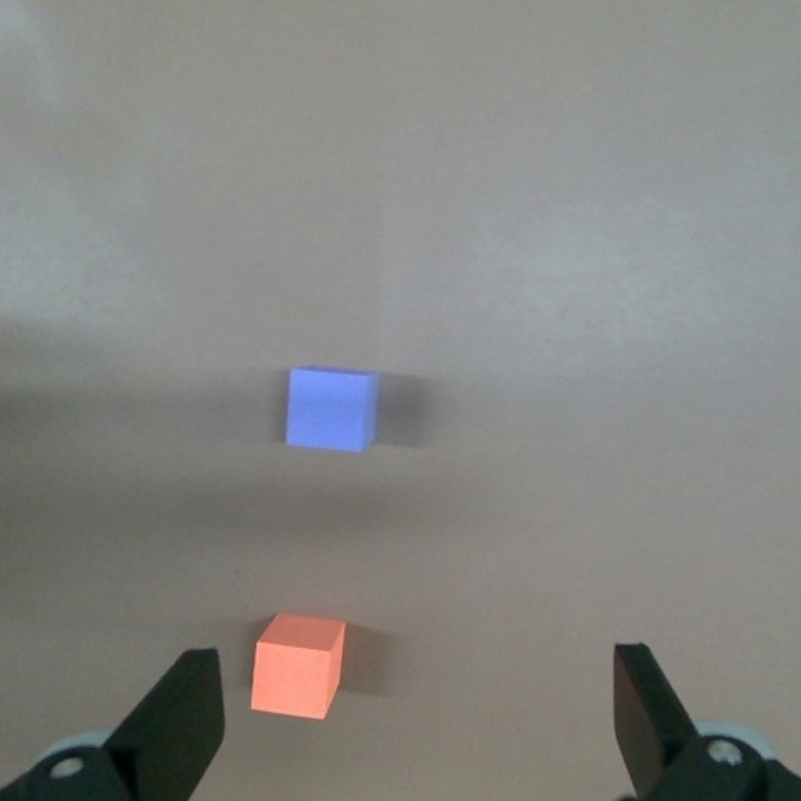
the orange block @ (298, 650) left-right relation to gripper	left
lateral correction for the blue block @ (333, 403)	8.5 centimetres left
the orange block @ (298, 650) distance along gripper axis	36.4 centimetres
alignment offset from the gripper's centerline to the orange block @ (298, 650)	12.0 centimetres left; 17.5 centimetres down
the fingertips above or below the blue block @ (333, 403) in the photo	below
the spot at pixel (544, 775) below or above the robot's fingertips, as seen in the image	below
